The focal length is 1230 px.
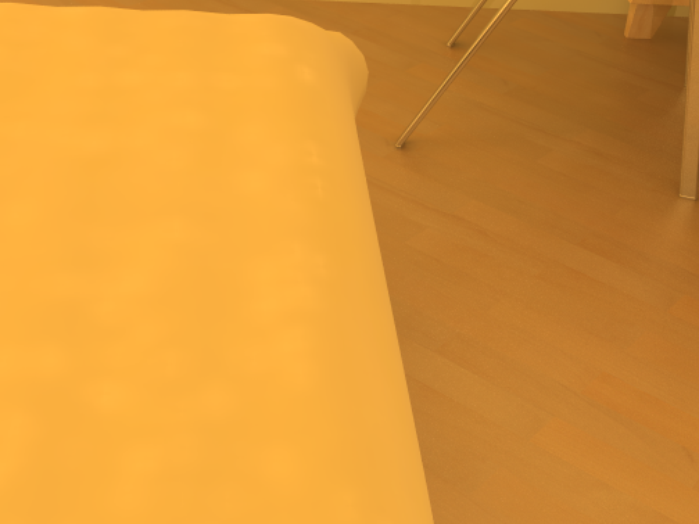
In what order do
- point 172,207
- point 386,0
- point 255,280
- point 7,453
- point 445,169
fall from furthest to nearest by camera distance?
point 386,0 → point 445,169 → point 172,207 → point 255,280 → point 7,453

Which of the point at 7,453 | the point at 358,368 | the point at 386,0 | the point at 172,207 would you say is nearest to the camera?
the point at 7,453

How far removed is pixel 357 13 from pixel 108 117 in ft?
4.93

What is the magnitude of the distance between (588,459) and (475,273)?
422 millimetres

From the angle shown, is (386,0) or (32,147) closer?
(32,147)

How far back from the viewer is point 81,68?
1397 mm

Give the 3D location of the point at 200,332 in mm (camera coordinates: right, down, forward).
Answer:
(-118, 55, 1007)

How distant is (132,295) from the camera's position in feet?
3.42

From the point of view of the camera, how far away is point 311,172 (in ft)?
4.06

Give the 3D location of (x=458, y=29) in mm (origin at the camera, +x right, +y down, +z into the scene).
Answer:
(231, -494, 2584)

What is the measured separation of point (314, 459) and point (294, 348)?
0.42 ft

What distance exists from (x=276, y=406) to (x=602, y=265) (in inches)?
42.9

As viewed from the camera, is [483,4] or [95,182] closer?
[95,182]

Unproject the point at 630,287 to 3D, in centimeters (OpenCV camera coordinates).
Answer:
(43, 4, 187)

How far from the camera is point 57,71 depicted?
1389mm

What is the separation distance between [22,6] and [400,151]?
82 cm

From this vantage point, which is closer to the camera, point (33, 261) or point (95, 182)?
point (33, 261)

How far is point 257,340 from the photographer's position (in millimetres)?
1002

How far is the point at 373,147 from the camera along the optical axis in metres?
2.20

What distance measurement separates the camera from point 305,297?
1.05 metres

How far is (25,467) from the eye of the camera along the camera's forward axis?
0.87m

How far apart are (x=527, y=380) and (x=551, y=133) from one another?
76 centimetres

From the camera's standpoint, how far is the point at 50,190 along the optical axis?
1.17 meters
